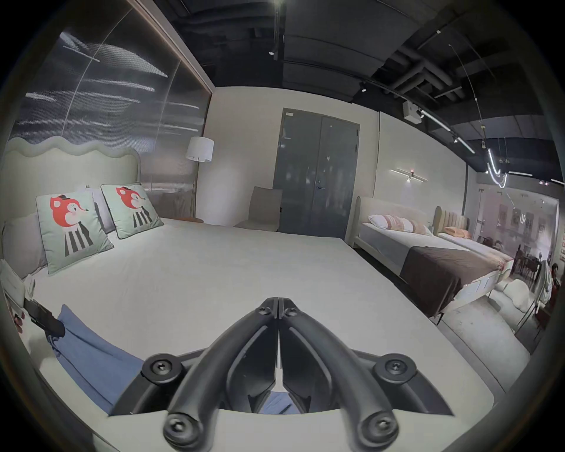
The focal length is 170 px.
The z-distance from the camera to point (x=217, y=135) is 2.5 m.
In this image, the depth of point (x=374, y=259) is roughly 2.2 m.
Measured point to point, point (x=368, y=154) and point (x=374, y=259) are 1.9 m apart.
distance from point (x=230, y=246) to point (x=296, y=263) is roughly 0.4 m
